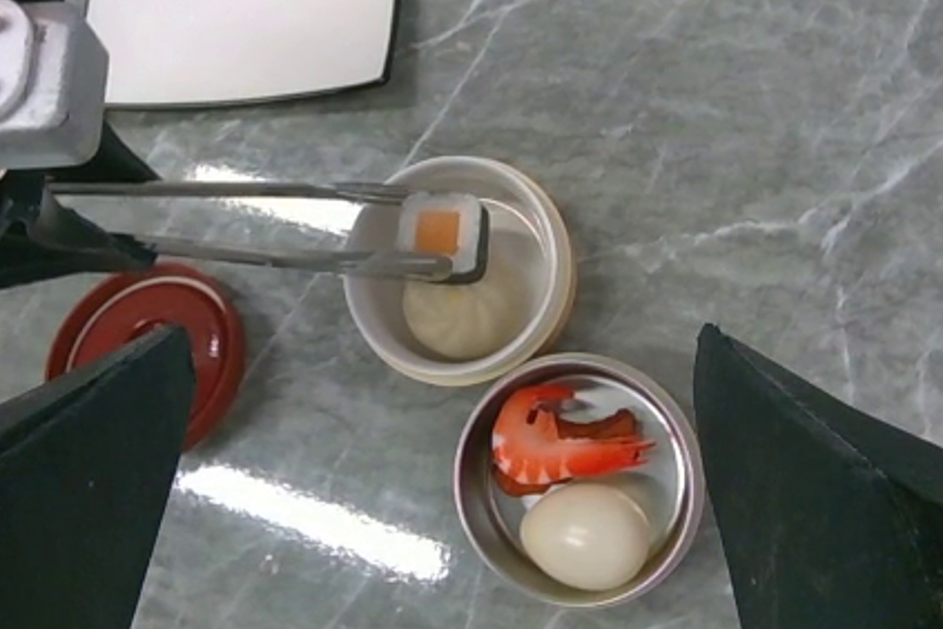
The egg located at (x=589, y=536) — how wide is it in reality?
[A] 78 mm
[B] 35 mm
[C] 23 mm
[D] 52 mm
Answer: D
